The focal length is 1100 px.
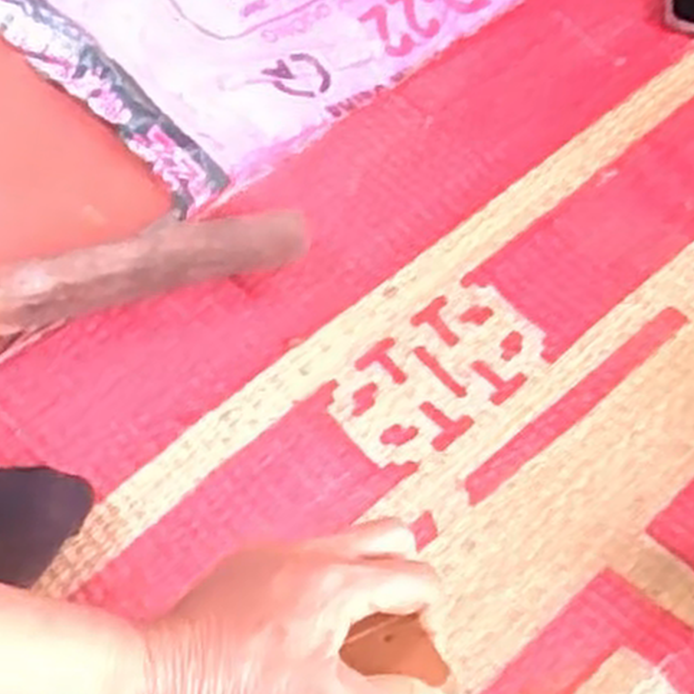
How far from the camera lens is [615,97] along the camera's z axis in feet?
2.62

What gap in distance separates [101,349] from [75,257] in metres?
0.06

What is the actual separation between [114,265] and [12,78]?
0.22m

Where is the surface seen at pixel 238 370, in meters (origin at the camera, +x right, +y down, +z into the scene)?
(-0.068, 0.015, 0.687)

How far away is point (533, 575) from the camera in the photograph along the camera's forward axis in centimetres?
62.8

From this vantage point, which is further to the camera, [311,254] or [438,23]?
[438,23]

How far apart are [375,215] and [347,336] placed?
94 mm

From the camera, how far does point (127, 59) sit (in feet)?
2.61

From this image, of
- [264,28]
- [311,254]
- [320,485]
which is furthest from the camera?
[264,28]

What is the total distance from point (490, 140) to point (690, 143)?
0.458ft

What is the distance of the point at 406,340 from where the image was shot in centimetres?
69.1

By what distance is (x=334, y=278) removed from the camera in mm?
715

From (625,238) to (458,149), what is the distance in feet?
0.42

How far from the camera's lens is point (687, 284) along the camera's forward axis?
727 mm

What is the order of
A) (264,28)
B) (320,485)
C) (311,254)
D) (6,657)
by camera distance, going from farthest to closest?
(264,28)
(311,254)
(320,485)
(6,657)

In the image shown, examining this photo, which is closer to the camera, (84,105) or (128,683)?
(128,683)

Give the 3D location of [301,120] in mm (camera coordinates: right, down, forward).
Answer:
(-32, -160, 785)

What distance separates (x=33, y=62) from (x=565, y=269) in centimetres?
40.9

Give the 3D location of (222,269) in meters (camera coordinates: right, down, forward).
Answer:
(-0.079, -0.048, 0.697)

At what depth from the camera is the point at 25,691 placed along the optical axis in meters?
0.36

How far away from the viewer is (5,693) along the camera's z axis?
0.36 m

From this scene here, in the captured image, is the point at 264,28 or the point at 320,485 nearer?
the point at 320,485

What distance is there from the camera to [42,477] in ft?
2.04
